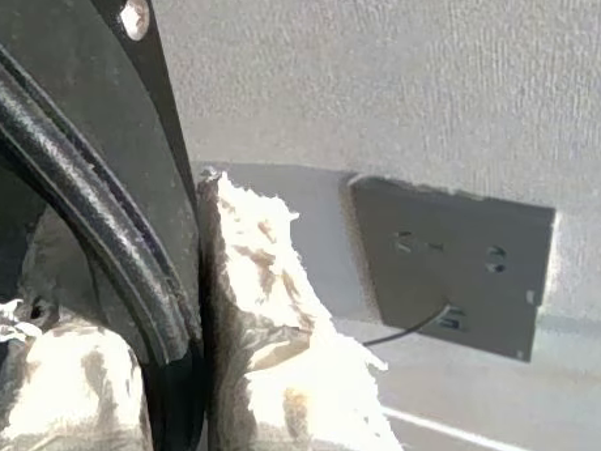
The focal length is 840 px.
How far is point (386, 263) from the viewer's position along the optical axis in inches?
20.16

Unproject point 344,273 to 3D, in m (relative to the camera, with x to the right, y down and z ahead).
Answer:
(0.025, 0.029, 0.530)

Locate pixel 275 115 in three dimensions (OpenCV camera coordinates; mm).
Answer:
(-14, -56, 432)

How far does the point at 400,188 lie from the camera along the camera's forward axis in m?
0.46

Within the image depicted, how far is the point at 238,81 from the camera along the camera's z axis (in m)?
0.41

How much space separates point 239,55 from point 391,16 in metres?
0.08

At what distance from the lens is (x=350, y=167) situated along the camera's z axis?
45.6 cm

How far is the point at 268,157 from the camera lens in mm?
468

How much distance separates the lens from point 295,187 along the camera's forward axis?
48.5 cm

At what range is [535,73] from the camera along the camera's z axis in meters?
0.37

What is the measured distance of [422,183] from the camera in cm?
45.2

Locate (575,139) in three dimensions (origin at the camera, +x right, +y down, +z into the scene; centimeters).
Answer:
(11.5, -3.7, 39.9)

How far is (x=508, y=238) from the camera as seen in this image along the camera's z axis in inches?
18.43
